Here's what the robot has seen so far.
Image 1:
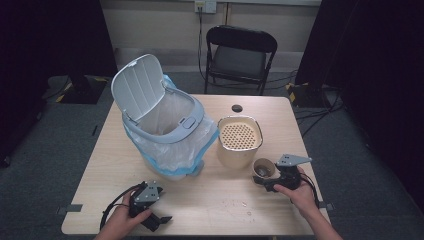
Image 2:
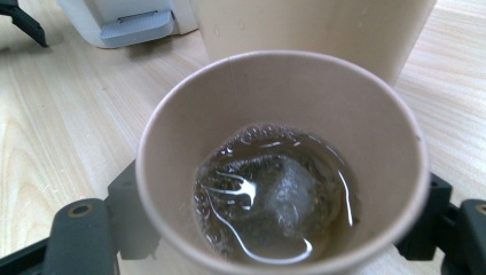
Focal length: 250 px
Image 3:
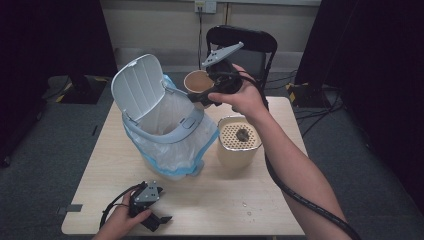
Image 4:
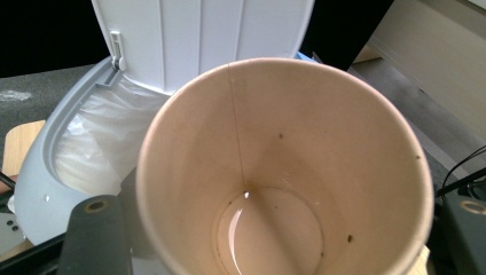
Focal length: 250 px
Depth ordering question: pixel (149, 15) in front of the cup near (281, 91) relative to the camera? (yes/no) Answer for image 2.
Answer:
No
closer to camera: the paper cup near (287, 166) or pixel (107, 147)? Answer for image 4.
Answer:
paper cup near (287, 166)
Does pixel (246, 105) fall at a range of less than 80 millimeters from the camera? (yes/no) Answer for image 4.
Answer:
No
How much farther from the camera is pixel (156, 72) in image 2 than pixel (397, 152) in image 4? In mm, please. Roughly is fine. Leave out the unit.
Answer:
154
